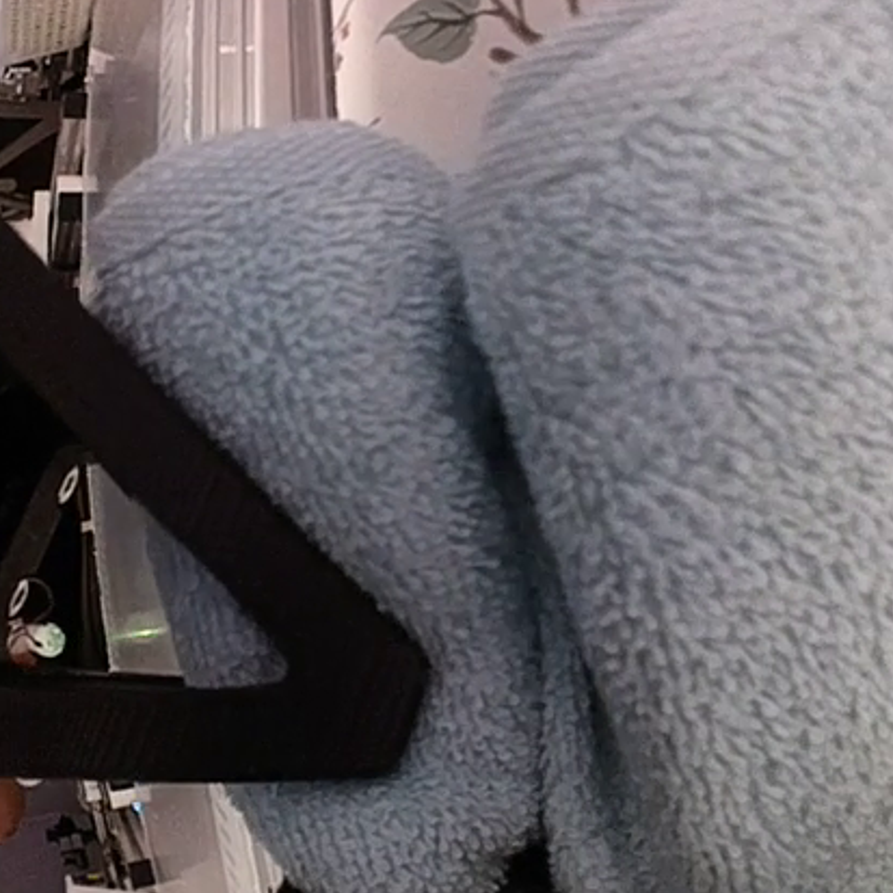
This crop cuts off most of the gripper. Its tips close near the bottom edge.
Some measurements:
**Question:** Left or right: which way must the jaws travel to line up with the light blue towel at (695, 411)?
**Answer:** Right.

